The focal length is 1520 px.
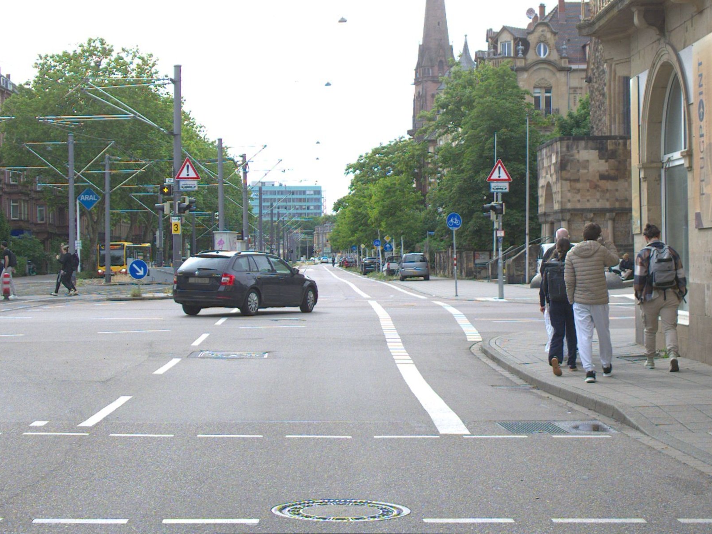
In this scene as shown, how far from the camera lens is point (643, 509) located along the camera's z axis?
8.86m

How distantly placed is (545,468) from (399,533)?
2.69 metres

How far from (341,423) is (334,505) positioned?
435 centimetres

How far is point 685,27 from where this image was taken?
19.4 m

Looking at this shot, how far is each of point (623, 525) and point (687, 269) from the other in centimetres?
957

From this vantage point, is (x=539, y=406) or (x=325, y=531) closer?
(x=325, y=531)

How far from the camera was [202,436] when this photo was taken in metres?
12.2

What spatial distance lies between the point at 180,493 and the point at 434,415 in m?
5.19

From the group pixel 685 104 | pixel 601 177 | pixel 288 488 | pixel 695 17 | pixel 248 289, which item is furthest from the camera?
pixel 601 177

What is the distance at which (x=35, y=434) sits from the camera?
39.8ft

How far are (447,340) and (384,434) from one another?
1380 centimetres

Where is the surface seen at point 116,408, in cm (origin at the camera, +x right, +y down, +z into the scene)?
(-230, 135, 1460)

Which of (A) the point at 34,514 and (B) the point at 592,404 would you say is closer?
(A) the point at 34,514

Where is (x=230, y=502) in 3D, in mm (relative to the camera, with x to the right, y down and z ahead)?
(-740, 1373, 8956)

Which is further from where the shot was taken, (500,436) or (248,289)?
(248,289)

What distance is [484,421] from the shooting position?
44.7 feet

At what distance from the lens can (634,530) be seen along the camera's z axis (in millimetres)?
8183

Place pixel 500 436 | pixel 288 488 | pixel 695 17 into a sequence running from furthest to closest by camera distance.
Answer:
pixel 695 17, pixel 500 436, pixel 288 488

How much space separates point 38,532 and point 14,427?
4.96m

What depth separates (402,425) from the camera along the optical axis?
13.2 metres

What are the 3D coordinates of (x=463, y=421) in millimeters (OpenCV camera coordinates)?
(963, 1364, 13618)

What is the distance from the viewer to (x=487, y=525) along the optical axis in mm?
8315

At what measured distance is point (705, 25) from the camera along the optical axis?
60.4 ft
